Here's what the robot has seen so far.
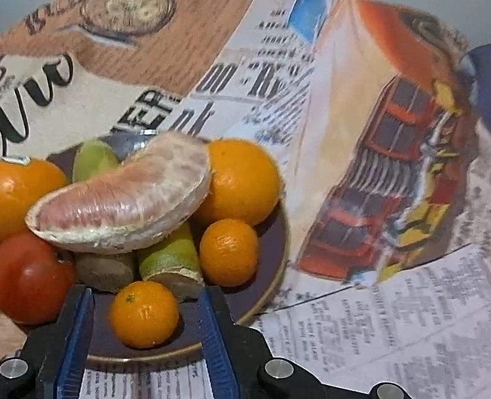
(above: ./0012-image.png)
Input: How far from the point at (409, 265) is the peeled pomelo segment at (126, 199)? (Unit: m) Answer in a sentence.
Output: The distance of the peeled pomelo segment at (126, 199) from the point at (409, 265) is about 0.183 m.
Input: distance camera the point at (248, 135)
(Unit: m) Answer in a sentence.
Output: The camera's distance to the point at (248, 135) comes out to 0.321 m.
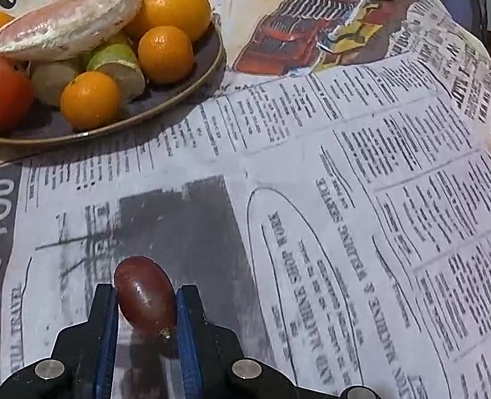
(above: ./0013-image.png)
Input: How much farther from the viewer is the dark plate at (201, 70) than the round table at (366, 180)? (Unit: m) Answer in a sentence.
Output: The range offset of the dark plate at (201, 70) beyond the round table at (366, 180) is 0.036 m.
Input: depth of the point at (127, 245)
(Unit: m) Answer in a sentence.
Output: From the viewpoint of this photo, the point at (127, 245) is 0.166 m away.
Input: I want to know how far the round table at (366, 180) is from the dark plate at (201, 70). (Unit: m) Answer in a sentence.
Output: From the round table at (366, 180) to the dark plate at (201, 70) it is 0.119 m.
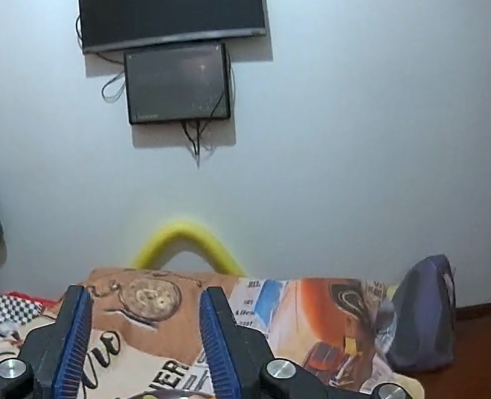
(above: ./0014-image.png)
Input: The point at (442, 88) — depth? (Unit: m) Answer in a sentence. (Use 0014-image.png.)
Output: Relative to the camera, the point at (442, 88) sits at a depth of 1.435 m.
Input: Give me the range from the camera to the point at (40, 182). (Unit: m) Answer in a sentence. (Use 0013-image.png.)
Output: Seen from the camera, the point at (40, 182) lies at a depth of 0.186 m.
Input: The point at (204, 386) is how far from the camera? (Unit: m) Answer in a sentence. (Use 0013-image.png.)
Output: Looking through the camera, the point at (204, 386) is about 0.076 m away.
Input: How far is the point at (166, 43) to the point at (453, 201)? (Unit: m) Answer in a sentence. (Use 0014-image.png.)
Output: distance from the point at (166, 43) to the point at (453, 201) is roughly 1.396 m
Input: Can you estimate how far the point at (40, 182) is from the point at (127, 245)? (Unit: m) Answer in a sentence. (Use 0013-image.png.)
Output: The direct distance between the point at (127, 245) and the point at (40, 182) works out to 0.069 m.
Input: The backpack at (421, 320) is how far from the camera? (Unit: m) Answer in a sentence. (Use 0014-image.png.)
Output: Along the camera's viewing axis, the backpack at (421, 320) is 1.362 m out.
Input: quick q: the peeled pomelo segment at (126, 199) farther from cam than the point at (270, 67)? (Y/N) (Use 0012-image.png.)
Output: N
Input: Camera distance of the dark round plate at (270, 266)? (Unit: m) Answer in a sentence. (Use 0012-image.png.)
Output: The dark round plate at (270, 266) sits 0.218 m from the camera.
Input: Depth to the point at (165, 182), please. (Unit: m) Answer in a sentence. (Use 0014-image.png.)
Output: The camera sees the point at (165, 182) at a depth of 1.513 m.
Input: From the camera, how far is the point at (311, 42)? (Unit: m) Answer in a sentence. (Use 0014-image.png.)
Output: The distance from the camera to the point at (311, 42) is 1.400 m.
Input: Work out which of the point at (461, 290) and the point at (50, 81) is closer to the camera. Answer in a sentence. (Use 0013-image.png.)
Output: Depth-wise, of the point at (461, 290) and the point at (50, 81), the nearer is the point at (461, 290).
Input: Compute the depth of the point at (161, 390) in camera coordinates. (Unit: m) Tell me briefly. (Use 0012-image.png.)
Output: The scene depth at the point at (161, 390) is 0.171 m.
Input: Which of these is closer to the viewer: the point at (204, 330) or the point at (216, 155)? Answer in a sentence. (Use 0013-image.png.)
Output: Weighing the point at (204, 330) against the point at (216, 155) for camera distance, the nearer is the point at (204, 330).
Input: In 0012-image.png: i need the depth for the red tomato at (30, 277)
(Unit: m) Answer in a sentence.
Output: In camera coordinates, the red tomato at (30, 277) has a depth of 0.154 m.
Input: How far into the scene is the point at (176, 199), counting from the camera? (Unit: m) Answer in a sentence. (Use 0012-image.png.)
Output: The distance between the lens and the point at (176, 199) is 0.185 m.
